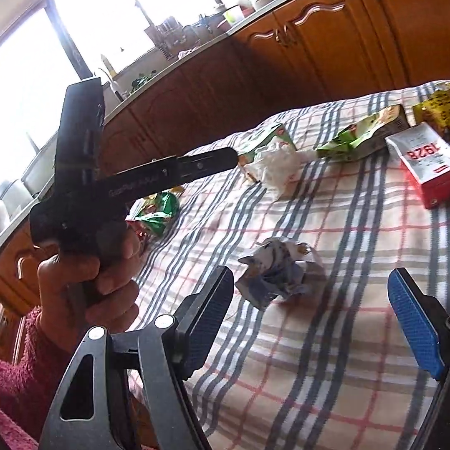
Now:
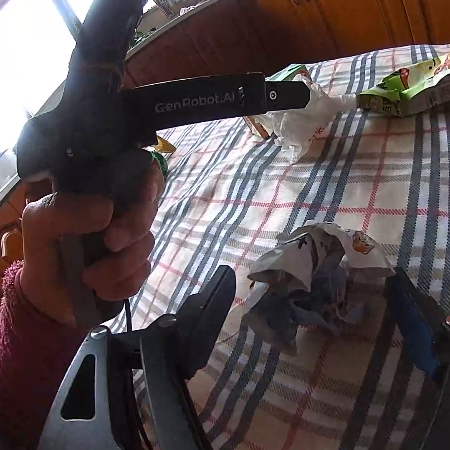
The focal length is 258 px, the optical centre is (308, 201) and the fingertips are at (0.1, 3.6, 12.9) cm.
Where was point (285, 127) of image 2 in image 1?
[265, 176]
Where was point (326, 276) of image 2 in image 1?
[285, 268]
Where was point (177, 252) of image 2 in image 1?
[192, 267]
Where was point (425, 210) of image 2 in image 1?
[356, 227]
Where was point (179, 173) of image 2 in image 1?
[189, 209]
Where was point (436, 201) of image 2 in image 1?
[365, 221]
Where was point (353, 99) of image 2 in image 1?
[314, 152]
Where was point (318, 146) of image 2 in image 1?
[292, 188]
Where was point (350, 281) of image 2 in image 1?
[306, 274]
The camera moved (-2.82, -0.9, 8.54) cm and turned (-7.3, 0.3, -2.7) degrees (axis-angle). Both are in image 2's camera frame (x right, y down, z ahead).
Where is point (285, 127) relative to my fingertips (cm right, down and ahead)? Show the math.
Match in image 1: (265, 176)
Lens distortion: small
Corrected for the turn = (265, 176) rotated by (7.3, -0.3, 2.7) degrees = (265, 140)
Parallax in x = 265 - 285 = -20 px
Pixels from centre = 265 - 308 = -43 px
Depth = (focal length * move right - pixels from centre * move ahead) / parallax = (258 * (-2.82) - (-43) * 8.54) / (-20) = (-727.56 - (-367.22)) / (-20) = -360.34 / (-20) = 18.0 cm
Right of the camera ≈ -1.7 cm
Down from the camera ≈ -5.4 cm
Offset = (right, down, depth) - fingertips = (-1.7, -5.4, 18.0) - (0.1, 3.6, 12.9) = (-1.8, -9.0, 5.1) cm
Between the fingers? no
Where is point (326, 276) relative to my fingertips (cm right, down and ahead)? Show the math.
Match in image 1: (285, 268)
Lens distortion: small
Corrected for the turn = (285, 268) rotated by (7.3, -0.3, 2.7) degrees = (282, 233)
Parallax in x = 282 - 326 = -44 px
Pixels from centre = 282 - 308 = -26 px
Depth = (focal length * move right - pixels from centre * move ahead) / parallax = (258 * (-2.82) - (-26) * 8.54) / (-44) = (-727.56 - (-222.04)) / (-44) = -505.52 / (-44) = 11.5 cm
Right of the camera = (x - centre x) * depth / focal length = (326 - 308) * 11.5 / 258 = 0.8 cm
Down from the camera = (y - centre y) * depth / focal length = (276 - 201) * 11.5 / 258 = 3.3 cm
Offset = (right, down, depth) - fingertips = (0.8, 3.3, 11.5) - (0.1, 3.6, 12.9) = (0.7, -0.3, -1.4) cm
Between the fingers? yes
